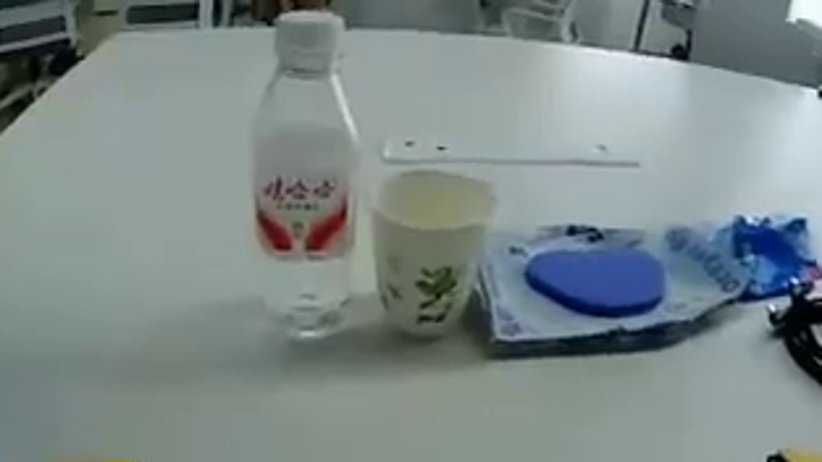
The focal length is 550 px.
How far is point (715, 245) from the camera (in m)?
0.410
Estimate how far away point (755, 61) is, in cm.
266.9
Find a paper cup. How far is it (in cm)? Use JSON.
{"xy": [429, 208], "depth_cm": 32.4}
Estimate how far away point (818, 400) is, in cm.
30.5
